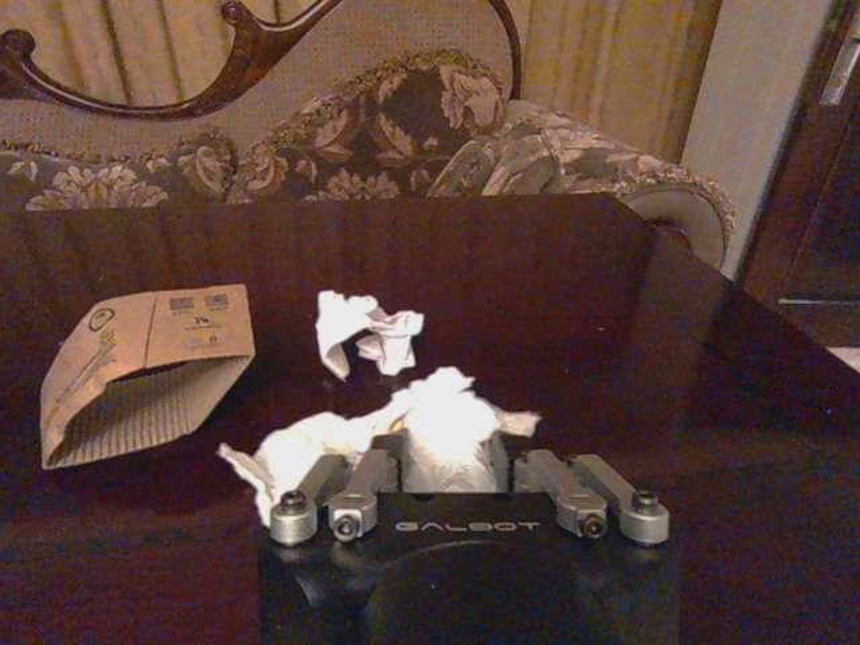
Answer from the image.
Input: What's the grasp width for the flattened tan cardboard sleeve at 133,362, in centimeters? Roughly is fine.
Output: 7 centimeters.
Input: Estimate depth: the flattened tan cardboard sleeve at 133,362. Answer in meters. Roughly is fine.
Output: 0.21 meters.
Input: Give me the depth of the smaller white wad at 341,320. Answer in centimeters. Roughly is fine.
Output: 27 centimeters.
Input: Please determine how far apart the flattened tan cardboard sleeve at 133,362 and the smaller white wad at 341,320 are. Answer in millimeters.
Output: 99 millimeters.
